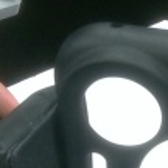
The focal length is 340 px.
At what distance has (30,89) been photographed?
48.6 cm

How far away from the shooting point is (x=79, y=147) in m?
0.086

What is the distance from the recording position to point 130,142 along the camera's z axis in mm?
79

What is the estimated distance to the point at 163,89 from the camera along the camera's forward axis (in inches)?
2.83

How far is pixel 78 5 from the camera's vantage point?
127.8 centimetres

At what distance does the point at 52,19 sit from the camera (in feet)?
4.058

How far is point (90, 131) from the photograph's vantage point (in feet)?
0.272

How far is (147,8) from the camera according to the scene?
4.813 ft

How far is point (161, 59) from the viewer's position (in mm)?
73
